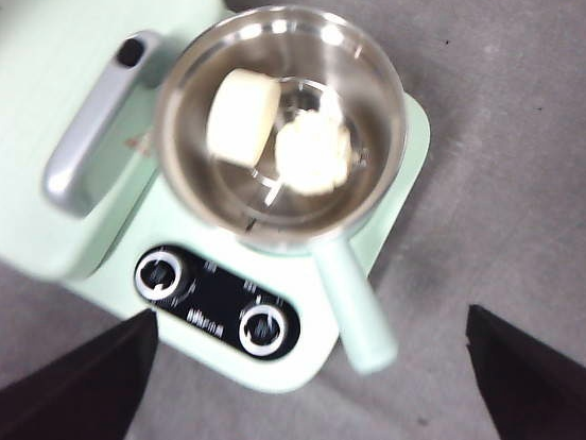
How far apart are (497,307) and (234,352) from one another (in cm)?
21.9

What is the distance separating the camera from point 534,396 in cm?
9.0

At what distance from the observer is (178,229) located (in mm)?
371

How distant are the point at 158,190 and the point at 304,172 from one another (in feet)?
0.427

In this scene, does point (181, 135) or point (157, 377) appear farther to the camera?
point (157, 377)

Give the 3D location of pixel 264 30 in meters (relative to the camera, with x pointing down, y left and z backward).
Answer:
(-0.120, 0.018, -0.301)

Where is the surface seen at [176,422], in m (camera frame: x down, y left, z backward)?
(0.166, 0.095, -0.404)

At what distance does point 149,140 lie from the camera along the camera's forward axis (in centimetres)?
35.1

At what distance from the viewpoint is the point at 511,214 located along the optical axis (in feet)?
1.335

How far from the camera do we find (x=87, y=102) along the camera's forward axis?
31.5 centimetres

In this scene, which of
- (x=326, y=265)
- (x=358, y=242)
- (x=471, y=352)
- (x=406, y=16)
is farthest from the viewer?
(x=406, y=16)

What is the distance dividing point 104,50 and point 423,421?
379mm

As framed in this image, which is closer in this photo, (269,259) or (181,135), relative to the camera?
(181,135)

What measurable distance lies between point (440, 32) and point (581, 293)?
0.857 feet

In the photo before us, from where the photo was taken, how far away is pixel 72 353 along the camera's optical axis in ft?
0.328

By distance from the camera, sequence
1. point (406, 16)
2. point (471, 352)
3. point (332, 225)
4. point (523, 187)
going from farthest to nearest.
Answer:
point (406, 16), point (523, 187), point (332, 225), point (471, 352)

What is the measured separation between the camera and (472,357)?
0.117m

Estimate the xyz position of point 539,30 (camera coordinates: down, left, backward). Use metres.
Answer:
(-0.174, -0.227, -0.429)

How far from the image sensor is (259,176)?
322 mm

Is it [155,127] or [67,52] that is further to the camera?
[67,52]

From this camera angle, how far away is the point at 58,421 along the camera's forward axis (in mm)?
86

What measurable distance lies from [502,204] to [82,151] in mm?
332

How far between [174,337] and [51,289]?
143 millimetres
